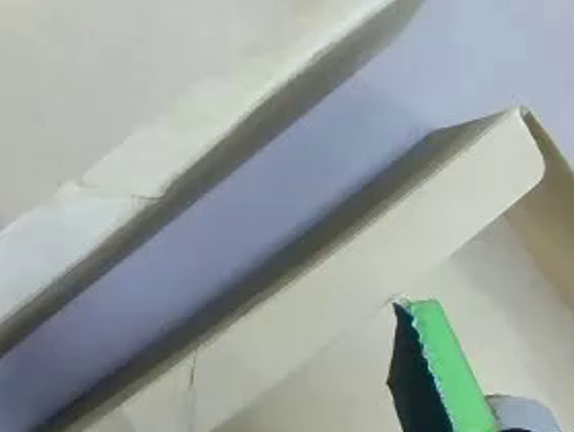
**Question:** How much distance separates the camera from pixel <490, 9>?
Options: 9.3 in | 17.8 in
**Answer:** 9.3 in

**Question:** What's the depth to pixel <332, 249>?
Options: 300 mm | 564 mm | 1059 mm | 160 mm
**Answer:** 160 mm

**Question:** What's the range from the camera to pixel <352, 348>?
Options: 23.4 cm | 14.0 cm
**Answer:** 23.4 cm

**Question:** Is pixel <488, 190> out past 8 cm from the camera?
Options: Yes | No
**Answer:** Yes

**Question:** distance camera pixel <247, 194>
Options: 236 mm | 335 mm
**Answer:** 236 mm

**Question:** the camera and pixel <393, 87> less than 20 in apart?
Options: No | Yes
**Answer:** Yes

